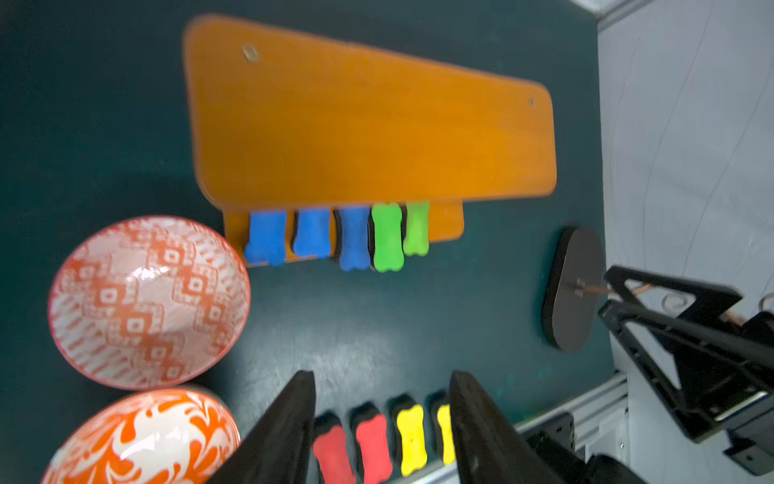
the red eraser at pixel x=329, y=447 left/right of gripper ... Left
fingers to the yellow eraser at pixel x=409, y=419 forward along the approach axis ... 136 mm
the red eraser at pixel x=329, y=447 z distance from camera ... 286 mm
